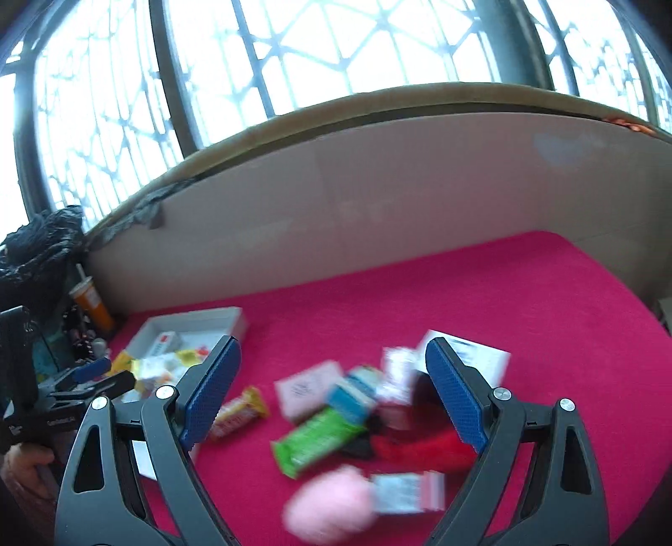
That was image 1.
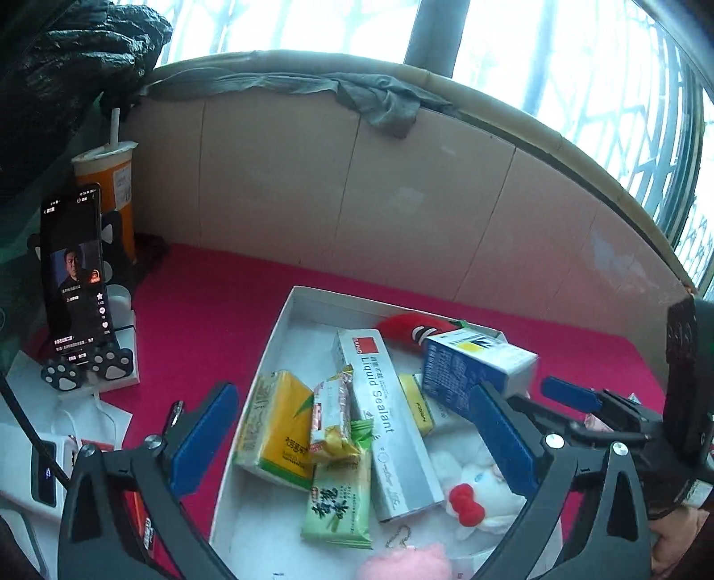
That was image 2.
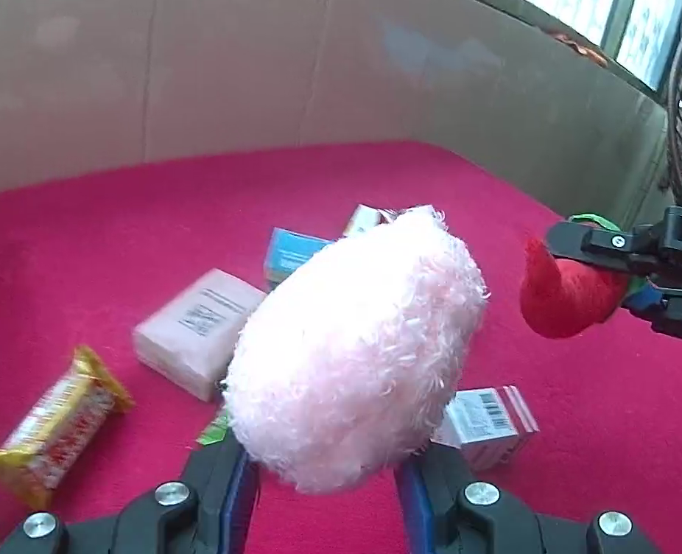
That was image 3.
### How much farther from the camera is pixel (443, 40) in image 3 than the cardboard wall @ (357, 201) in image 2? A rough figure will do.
26 cm.

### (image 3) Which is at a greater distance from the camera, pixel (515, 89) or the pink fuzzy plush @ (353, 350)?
Pixel (515, 89).

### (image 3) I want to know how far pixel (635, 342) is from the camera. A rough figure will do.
36 cm.

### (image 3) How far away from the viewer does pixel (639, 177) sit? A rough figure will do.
169 cm.

